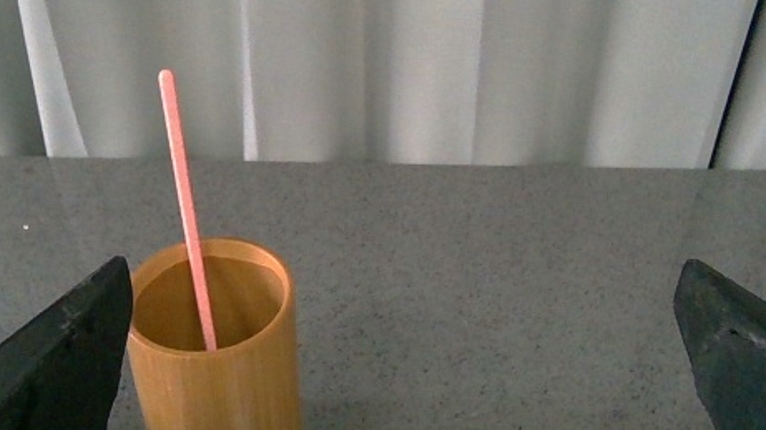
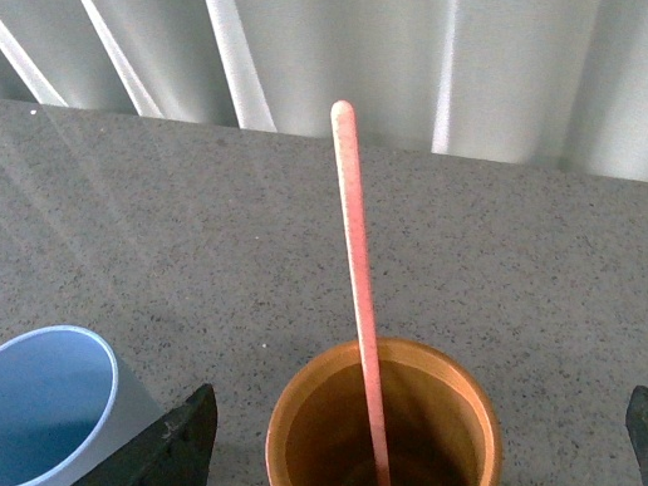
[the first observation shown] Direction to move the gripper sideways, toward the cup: left.
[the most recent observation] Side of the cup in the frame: right.
